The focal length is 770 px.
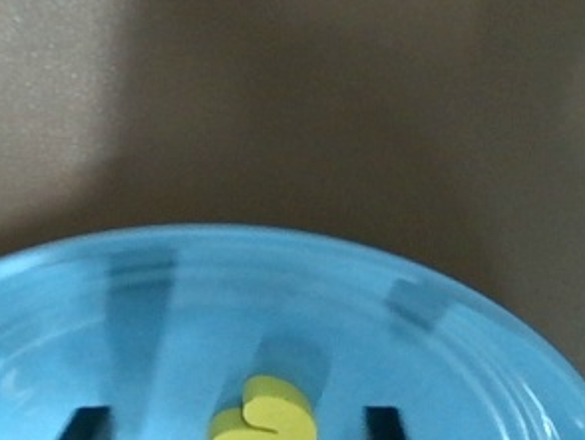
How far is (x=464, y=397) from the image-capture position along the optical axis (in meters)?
0.172

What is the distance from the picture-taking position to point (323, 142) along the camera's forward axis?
0.498ft

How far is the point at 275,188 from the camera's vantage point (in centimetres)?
15.5

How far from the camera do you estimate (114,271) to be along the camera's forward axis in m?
0.146

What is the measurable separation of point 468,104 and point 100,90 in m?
0.072

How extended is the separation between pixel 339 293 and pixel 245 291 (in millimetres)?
18

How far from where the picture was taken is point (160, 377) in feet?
0.534

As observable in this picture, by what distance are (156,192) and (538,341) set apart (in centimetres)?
7.8

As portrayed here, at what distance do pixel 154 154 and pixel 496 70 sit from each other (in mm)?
69

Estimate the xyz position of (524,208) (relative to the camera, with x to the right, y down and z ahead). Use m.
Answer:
(0.049, -0.003, 0.164)

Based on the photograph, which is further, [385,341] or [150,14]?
[385,341]

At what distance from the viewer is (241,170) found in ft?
0.499

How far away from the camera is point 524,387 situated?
0.164m

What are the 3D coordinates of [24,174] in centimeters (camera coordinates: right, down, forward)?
(-5.1, -0.9, 14.7)

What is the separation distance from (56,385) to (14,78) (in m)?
0.063

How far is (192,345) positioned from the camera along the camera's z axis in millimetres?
160

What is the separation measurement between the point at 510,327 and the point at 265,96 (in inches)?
2.48

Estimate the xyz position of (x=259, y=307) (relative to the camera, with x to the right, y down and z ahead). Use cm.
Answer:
(-0.7, 1.7, 15.6)

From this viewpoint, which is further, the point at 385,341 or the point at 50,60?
the point at 385,341

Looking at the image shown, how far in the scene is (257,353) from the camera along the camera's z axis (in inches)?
6.41
